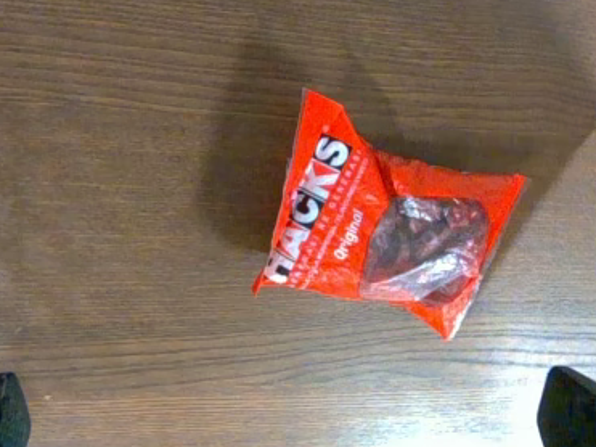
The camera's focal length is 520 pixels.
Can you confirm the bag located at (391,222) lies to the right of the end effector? Yes
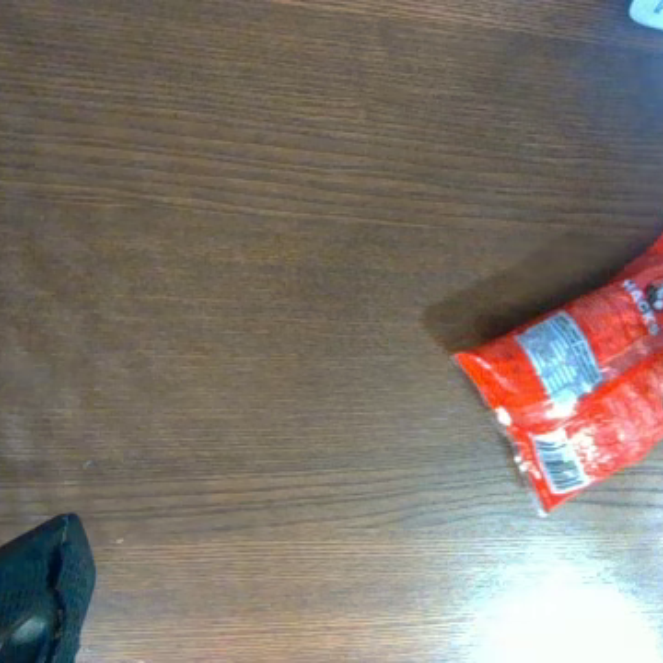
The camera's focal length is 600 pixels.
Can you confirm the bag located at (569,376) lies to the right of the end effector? Yes
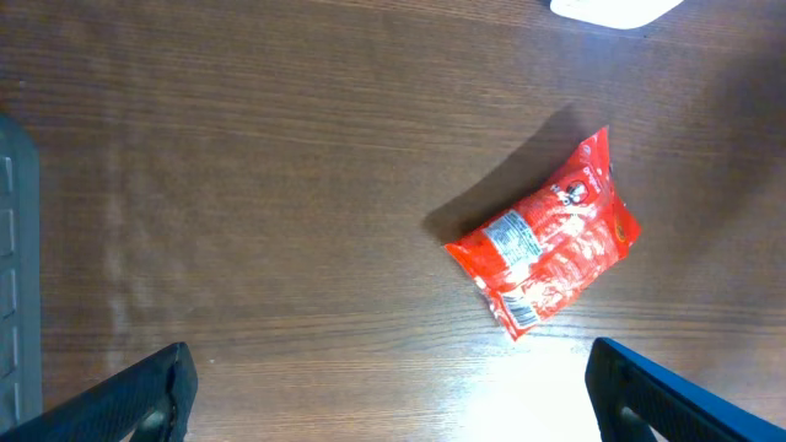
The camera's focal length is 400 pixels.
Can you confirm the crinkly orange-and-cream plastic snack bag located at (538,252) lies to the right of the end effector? Yes
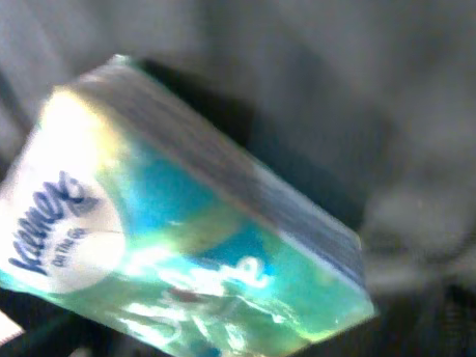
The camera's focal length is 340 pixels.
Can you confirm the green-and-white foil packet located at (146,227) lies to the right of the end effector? No
